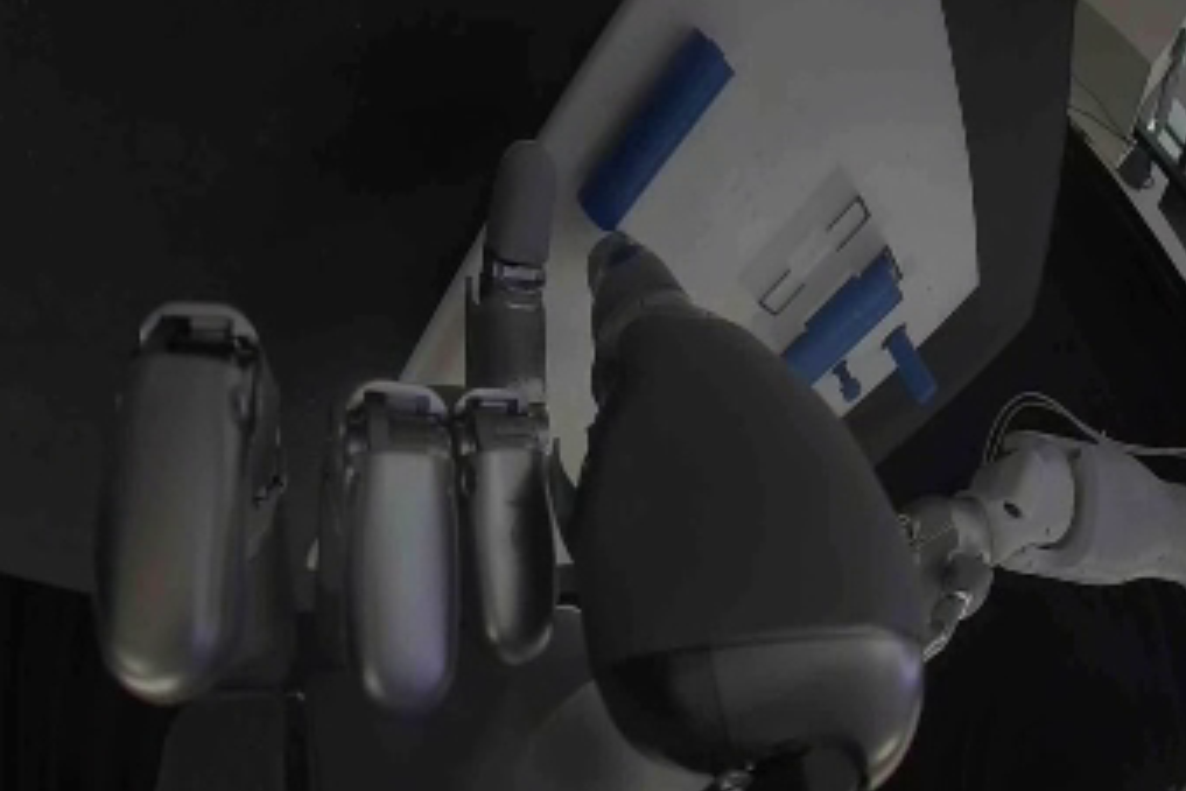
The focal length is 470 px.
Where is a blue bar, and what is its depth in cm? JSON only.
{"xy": [655, 124], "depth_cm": 11.7}
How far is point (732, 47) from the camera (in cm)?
12.0
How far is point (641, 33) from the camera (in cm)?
11.1
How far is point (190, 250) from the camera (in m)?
0.114
